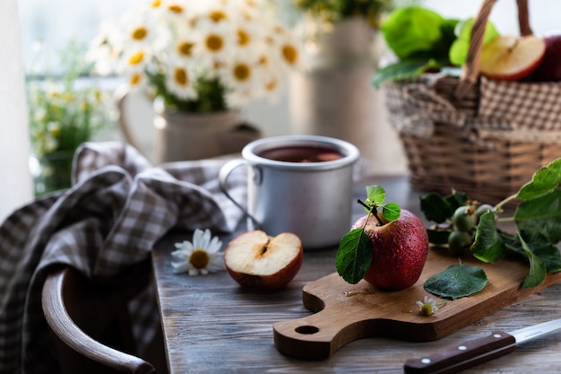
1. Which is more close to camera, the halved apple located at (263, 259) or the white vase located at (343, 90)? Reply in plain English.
The halved apple is closest.
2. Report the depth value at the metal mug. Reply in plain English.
Looks like 1.1 m.
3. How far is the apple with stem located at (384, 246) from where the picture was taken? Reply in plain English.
Looks like 1.0 m.
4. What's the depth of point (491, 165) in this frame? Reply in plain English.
Somewhere near 1.3 m.
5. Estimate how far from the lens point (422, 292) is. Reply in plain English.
I'd estimate 1.0 m.
